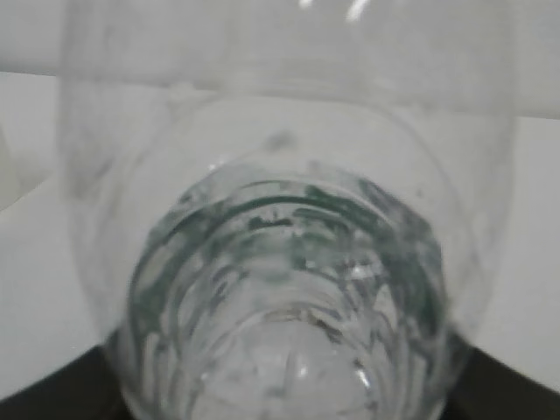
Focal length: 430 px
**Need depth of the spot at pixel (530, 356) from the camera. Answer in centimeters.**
24.1 cm

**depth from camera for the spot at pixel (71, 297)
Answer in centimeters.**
29.2 cm

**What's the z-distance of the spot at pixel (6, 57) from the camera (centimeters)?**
56.2 cm

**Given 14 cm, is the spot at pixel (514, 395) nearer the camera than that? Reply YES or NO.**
YES

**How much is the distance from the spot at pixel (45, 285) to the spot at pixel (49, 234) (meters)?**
0.058 m

